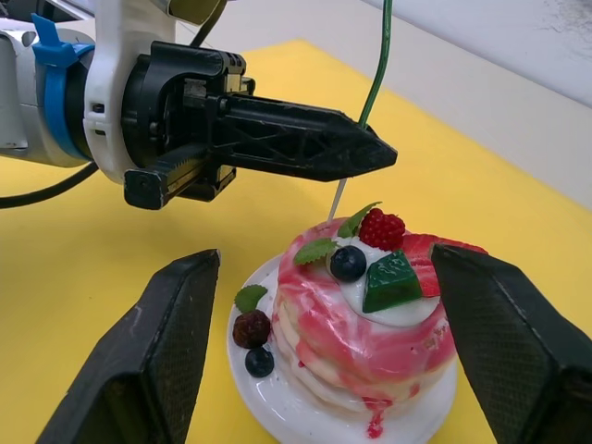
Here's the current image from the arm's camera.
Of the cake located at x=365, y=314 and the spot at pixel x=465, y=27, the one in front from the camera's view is the cake located at x=365, y=314.
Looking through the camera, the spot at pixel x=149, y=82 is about 13.2 cm away.
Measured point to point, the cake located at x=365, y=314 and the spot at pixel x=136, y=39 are 13.7 cm apart.
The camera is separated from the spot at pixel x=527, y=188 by 33.5 cm.
